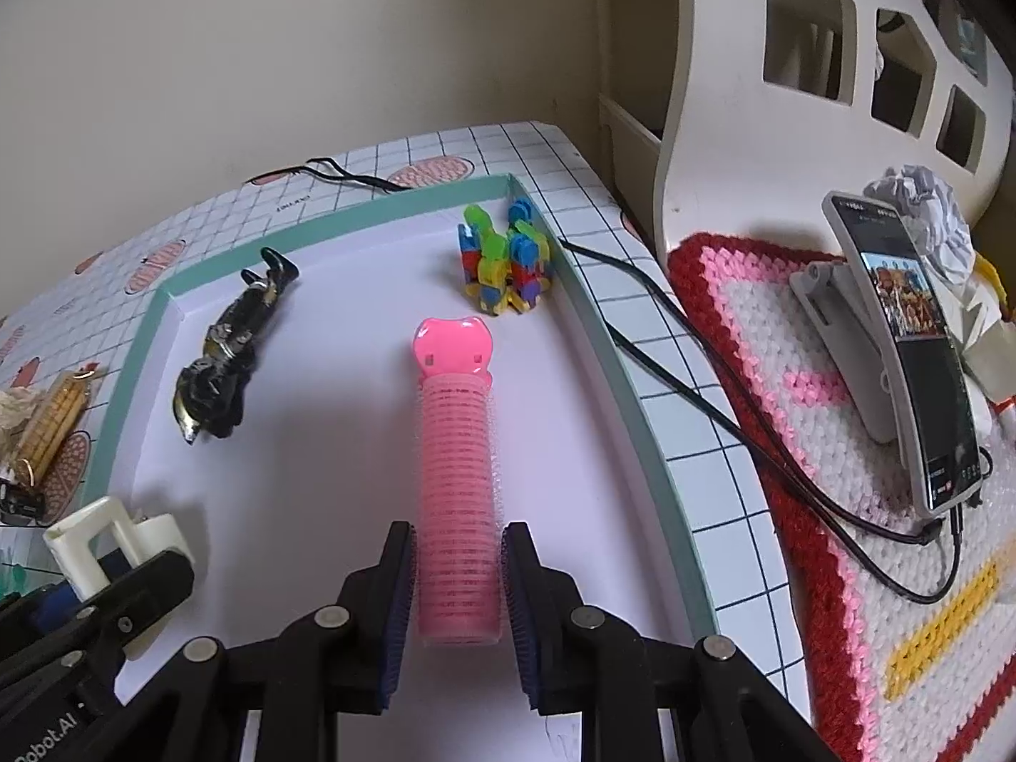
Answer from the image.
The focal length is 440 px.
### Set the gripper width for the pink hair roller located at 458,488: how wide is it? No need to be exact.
I'd put it at 2 centimeters.

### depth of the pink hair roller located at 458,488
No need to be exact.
Close to 12 centimeters.

